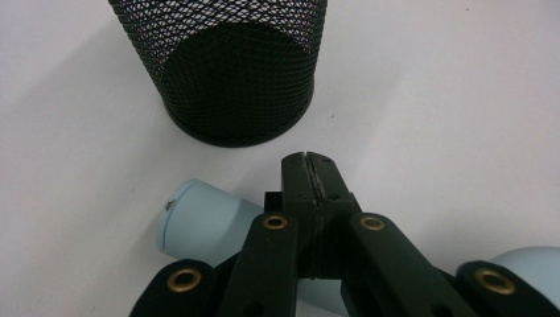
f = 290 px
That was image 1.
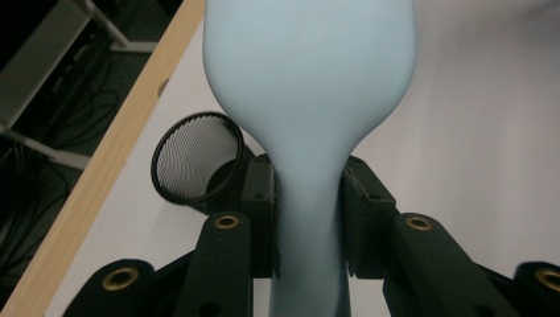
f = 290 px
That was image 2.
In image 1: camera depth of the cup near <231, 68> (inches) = 4
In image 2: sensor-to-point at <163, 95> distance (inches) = 18
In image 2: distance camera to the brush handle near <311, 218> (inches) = 4
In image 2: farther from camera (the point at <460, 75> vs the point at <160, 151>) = point at <460, 75>
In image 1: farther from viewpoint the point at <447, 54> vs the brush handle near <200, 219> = point at <447, 54>
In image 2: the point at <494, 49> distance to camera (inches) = 13
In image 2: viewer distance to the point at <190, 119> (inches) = 11
